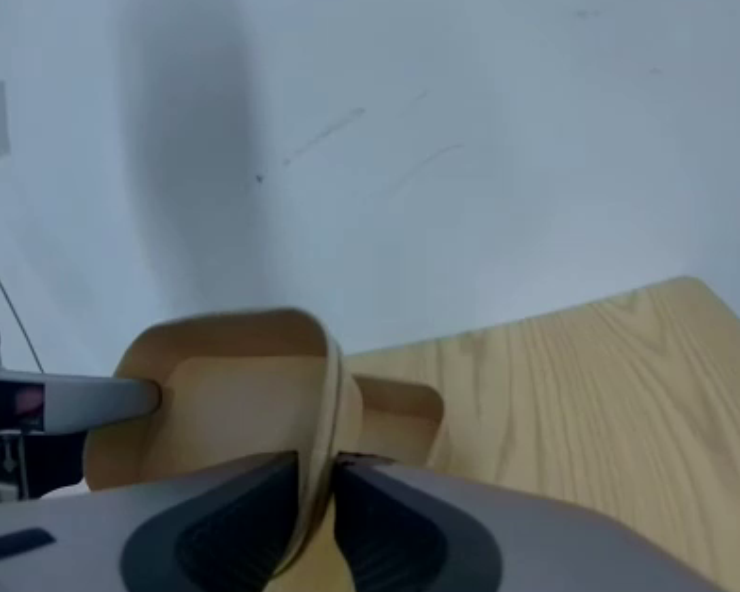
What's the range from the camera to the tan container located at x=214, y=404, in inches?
5.8 in

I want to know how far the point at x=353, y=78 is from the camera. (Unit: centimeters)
21.6 cm

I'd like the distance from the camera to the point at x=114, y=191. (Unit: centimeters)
31.9 cm

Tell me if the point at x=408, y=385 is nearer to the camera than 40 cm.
yes

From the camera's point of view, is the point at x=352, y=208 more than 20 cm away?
yes

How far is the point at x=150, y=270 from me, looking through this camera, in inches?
15.1 in

